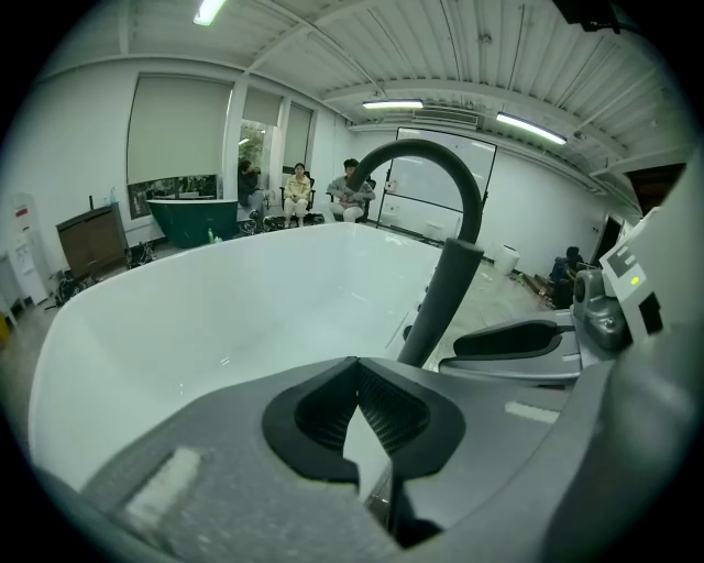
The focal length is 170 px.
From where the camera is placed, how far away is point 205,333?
0.49 meters

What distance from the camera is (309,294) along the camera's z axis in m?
0.93

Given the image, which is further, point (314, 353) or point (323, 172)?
point (323, 172)

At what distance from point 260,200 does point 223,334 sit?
256.7 cm

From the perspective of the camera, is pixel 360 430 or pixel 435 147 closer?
pixel 435 147

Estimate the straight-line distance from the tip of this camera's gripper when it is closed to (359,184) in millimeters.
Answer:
239

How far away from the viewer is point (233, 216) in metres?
1.93

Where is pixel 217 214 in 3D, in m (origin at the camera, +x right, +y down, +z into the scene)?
(-1.774, -0.813, 1.692)

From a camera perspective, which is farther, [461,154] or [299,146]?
[299,146]

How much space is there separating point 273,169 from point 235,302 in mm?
3240

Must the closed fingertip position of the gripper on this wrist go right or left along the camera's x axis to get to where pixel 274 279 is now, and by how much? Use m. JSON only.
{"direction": "left", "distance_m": 0.385}

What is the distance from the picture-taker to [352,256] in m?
1.12

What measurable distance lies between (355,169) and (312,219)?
3.41 metres

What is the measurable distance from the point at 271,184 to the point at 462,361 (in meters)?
3.78

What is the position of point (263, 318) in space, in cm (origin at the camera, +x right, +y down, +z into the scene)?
(-43.3, 18.8, 71.0)

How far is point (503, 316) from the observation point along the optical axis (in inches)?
53.59

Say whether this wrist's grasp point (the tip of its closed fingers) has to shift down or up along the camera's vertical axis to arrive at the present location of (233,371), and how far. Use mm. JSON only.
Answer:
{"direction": "down", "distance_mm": 337}

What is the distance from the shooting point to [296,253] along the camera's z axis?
2.621 ft

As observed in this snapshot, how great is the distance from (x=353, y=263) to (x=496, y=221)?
358.5 centimetres

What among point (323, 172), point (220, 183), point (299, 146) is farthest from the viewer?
point (323, 172)

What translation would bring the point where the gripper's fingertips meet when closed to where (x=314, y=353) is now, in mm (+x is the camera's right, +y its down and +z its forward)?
(-202, 297, 611)

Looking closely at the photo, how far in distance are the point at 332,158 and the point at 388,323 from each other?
412.1 cm

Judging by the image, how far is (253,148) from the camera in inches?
88.78

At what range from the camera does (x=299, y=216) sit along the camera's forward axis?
8.624 feet

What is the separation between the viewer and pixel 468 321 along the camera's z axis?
122.2 cm

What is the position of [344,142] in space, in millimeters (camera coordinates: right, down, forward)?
(-277, -3438, 3506)

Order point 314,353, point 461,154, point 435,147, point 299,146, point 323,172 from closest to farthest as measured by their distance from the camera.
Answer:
point 435,147
point 314,353
point 461,154
point 299,146
point 323,172
